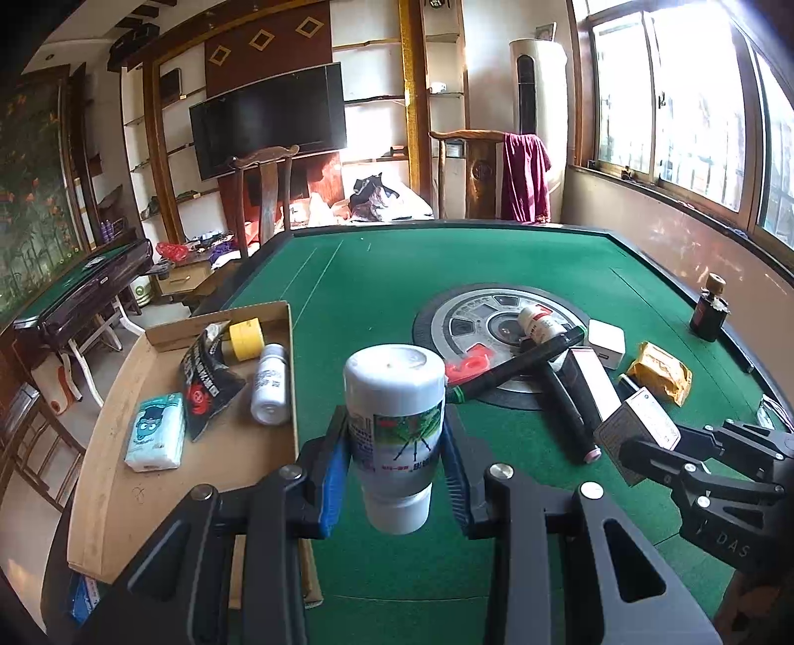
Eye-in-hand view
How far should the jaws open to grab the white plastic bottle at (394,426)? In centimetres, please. Around 3.1 cm.
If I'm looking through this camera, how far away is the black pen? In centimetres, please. Around 25.3 cm.
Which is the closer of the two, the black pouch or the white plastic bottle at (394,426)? The white plastic bottle.
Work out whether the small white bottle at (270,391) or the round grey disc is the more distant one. The round grey disc.
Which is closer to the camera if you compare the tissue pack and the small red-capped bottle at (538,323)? The tissue pack.
